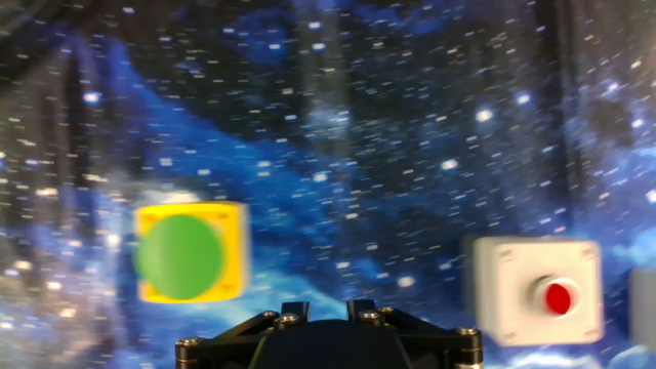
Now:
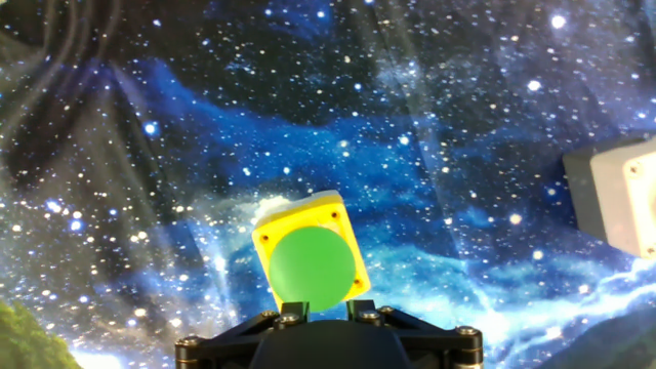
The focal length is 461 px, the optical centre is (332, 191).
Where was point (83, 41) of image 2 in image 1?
[56, 3]
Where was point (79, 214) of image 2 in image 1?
[2, 155]
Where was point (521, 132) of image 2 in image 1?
[429, 202]
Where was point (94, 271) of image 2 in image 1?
out of view
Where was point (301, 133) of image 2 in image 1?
[227, 143]
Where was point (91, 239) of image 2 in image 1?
[5, 180]
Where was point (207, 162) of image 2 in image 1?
[132, 142]
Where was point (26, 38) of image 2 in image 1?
out of view
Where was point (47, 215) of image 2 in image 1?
out of view
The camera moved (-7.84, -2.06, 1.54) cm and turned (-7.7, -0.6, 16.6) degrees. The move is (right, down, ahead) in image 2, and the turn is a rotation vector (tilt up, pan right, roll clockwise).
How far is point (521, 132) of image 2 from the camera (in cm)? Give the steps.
In image 1: (429, 202)
Lens distortion: small
Corrected for the turn = (429, 202) rotated by (7.7, 0.6, -16.6) degrees = (425, 111)
Disparity in x = 425 − 521 = -96 px
Pixels from centre = 425 − 332 = 93 px
Depth = (focal length × move right − pixels from centre × move ahead) / disparity = (461 × (-7.84) − 93 × 1.54) / (-96) = (-3614.24 − 143.22) / (-96) = -3757.46 / (-96) = 39.1 cm
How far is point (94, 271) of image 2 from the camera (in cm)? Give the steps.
In image 1: out of view, so can't triangulate
Depth ≈ 39.7 cm
